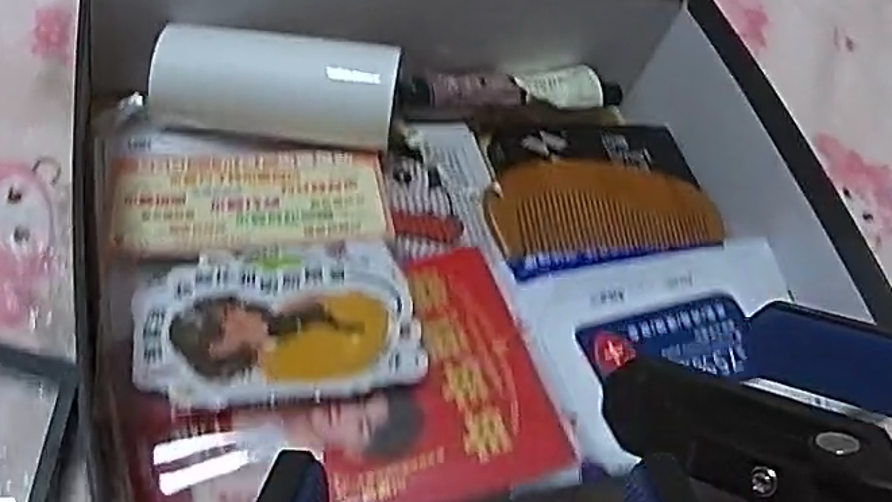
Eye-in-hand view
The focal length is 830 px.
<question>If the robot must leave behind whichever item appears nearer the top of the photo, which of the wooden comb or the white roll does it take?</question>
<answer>The wooden comb</answer>
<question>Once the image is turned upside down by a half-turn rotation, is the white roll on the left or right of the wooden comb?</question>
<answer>Right</answer>
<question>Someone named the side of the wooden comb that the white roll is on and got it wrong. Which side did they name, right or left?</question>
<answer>Right</answer>
